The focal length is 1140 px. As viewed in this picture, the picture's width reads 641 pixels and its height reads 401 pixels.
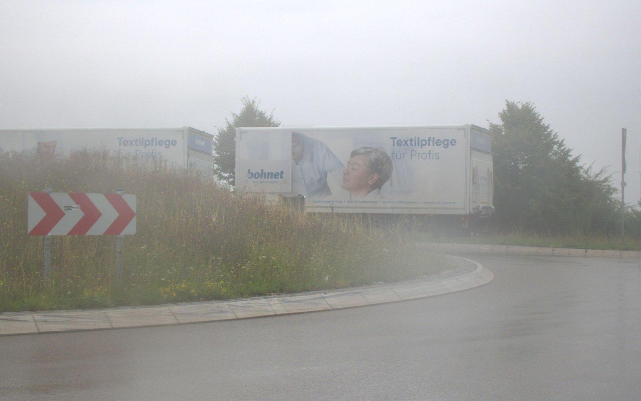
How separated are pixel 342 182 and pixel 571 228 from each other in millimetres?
13815

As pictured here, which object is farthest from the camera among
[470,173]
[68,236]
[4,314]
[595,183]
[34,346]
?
[595,183]

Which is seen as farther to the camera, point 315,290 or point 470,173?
point 470,173

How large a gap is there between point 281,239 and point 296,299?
10.5ft

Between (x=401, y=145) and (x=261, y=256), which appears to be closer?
(x=261, y=256)

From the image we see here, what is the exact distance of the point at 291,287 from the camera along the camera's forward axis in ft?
48.2

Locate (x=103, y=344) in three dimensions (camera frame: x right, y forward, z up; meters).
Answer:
(-2.01, 10.73, -1.38)

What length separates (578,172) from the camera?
43.0 m

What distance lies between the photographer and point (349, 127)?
33440mm

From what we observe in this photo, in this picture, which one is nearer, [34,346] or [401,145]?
[34,346]

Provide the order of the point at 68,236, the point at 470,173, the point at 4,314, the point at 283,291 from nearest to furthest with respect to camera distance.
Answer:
the point at 4,314, the point at 68,236, the point at 283,291, the point at 470,173

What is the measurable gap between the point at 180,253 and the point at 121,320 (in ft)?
14.3

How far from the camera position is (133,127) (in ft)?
118

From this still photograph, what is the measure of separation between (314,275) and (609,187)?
105 ft

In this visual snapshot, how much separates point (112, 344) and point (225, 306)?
2.78m

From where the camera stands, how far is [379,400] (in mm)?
8123

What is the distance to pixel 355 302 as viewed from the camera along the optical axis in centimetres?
1415

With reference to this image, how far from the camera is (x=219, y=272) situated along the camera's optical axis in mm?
13977

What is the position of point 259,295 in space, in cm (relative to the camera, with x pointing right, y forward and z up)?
(-72, 1414, -121)

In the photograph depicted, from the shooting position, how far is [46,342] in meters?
10.9

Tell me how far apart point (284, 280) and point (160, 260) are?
1651 mm

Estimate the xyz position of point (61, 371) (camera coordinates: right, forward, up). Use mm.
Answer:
(-2062, 9202, -1396)

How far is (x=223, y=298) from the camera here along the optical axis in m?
13.6
